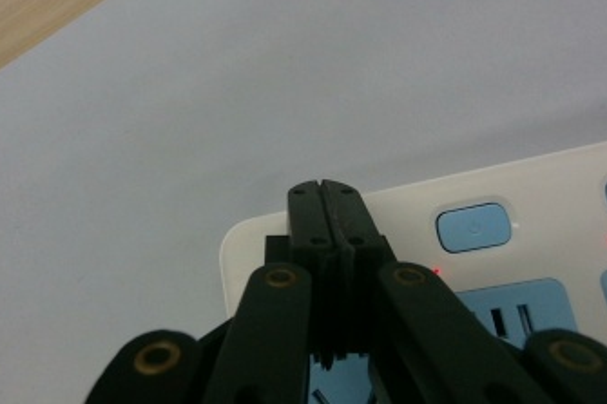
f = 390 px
Seen from the camera, the blue switch located at (473, 227) lies at a depth of 10.5cm.
Taking its longest dimension, the blue switch located at (473, 227) measures about 1.7cm.
A gripper closing on the blue switch located at (473, 227) needs an opening of about 1.1cm.
The camera sees the power strip at a depth of 9.9cm.
